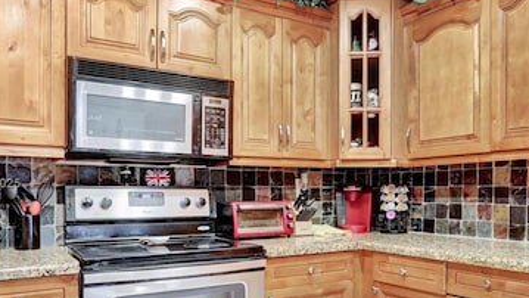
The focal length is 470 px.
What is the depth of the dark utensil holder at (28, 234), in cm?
198.5
